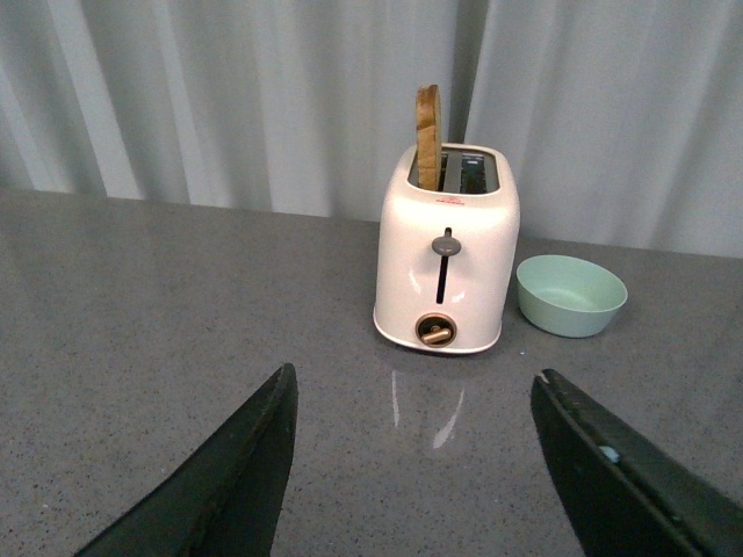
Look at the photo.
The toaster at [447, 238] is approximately 12.0 cm in width.
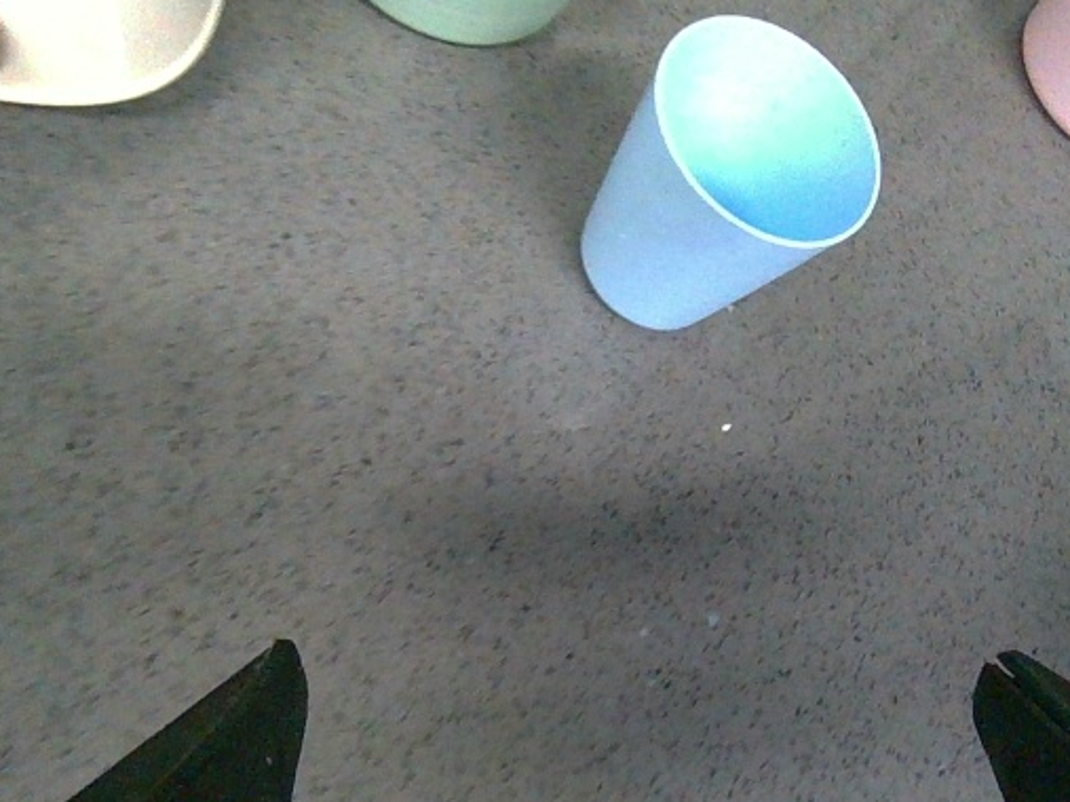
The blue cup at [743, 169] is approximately 7.1 cm in width.
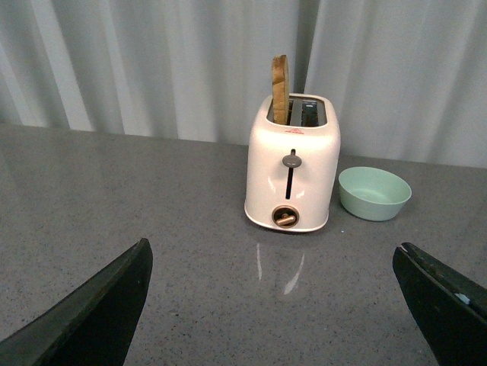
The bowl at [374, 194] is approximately 11.4 cm in width.
